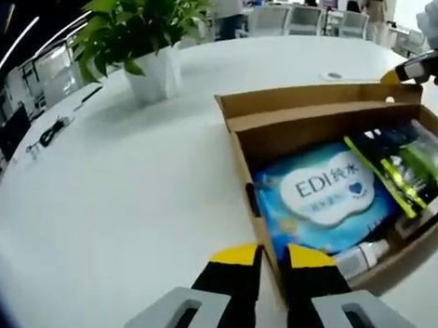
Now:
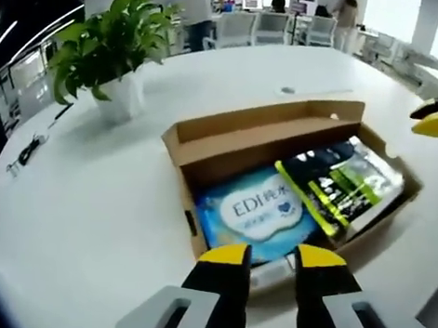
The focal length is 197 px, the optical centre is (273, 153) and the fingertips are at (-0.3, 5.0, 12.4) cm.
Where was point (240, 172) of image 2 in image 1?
[303, 147]
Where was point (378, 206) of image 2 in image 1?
out of view
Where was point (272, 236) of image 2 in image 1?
[343, 221]
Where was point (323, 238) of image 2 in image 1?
[391, 225]
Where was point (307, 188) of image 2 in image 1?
[380, 166]
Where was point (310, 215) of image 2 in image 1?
[387, 196]
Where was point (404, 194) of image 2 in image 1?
out of view
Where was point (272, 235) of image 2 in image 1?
[343, 220]
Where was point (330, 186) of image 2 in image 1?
[402, 166]
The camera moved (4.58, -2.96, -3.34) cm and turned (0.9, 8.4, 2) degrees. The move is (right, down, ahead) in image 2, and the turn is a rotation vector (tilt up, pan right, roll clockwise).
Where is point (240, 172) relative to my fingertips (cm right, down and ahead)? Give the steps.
In image 1: (303, 147)
Lens distortion: small
With the camera's turn undone = (303, 147) rotated by (-0.9, -8.4, -2) degrees = (274, 150)
Disparity in x = 274 − 240 = 34 px
Pixels from centre = 274 − 273 = 1 px
Depth = (focal length × move right − pixels from centre × move ahead) ÷ disparity = (197 × 4.58 − 1 × (-3.34)) ÷ 34 = (902.26 − (-3.34)) ÷ 34 = 905.6 ÷ 34 = 26.6 cm
Right of the camera = (x − centre x) × depth ÷ focal length = (240 − 273) × 26.6 ÷ 197 = -4.5 cm
Down from the camera = (y − centre y) × depth ÷ focal length = (172 − 153) × 26.6 ÷ 197 = 2.6 cm
From the fingertips = (right, down, depth) − fingertips = (-4.5, 2.6, 26.6) − (-0.3, 5.0, 12.4) = (-4.2, -2.4, 14.2) cm
If I closed now, would that point be between the fingertips? no
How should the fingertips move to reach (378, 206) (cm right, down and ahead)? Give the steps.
In image 1: out of view, so can't triangulate
Depth ≈ 21.9 cm
Right of the camera ≈ 13.3 cm
Down from the camera ≈ 6.8 cm
From the fingertips = (right, down, depth) − fingertips = (13.3, 6.8, 21.9) − (-0.3, 5.0, 12.4) = (13.6, 1.8, 9.5) cm
If I closed now, would that point be between the fingertips? no
